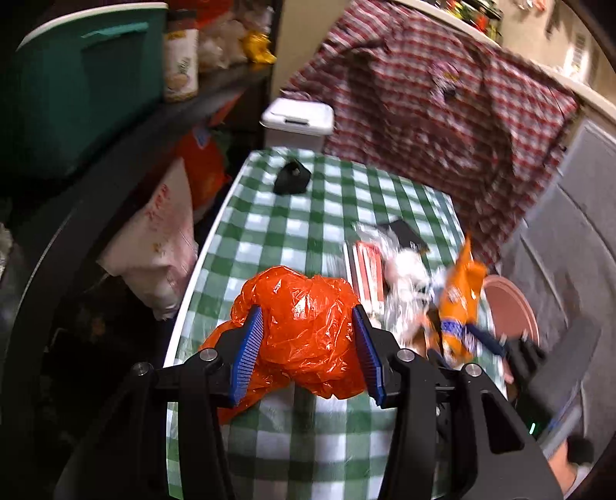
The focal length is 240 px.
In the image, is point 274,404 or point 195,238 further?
point 195,238

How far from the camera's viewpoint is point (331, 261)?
32.3 centimetres

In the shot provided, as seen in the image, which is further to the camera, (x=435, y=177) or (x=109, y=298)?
(x=435, y=177)

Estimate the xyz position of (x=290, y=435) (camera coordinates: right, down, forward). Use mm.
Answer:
(-18, 181, 179)

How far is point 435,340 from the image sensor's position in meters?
0.21

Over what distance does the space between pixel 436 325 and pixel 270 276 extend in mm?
201

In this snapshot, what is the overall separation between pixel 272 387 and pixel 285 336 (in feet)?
0.17

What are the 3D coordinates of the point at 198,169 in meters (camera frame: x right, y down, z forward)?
(-0.248, -0.182, 0.471)

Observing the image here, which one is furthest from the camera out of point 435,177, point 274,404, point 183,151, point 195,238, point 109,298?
point 435,177

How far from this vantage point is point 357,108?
0.69 m

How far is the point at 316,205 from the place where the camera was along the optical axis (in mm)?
390

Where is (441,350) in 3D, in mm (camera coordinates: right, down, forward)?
(133, 100, 195)

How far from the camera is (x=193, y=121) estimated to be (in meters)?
0.28

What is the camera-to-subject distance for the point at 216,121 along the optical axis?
463 millimetres

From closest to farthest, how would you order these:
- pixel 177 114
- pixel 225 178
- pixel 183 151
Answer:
pixel 177 114
pixel 183 151
pixel 225 178

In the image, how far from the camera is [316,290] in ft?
0.37

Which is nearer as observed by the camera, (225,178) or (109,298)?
(109,298)

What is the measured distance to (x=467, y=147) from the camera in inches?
21.44

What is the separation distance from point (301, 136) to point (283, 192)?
11.01 inches

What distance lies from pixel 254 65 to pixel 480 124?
687 millimetres

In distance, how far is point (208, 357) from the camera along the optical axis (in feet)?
0.23

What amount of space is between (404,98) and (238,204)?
2.054 feet

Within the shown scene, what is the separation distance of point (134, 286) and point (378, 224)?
0.42m
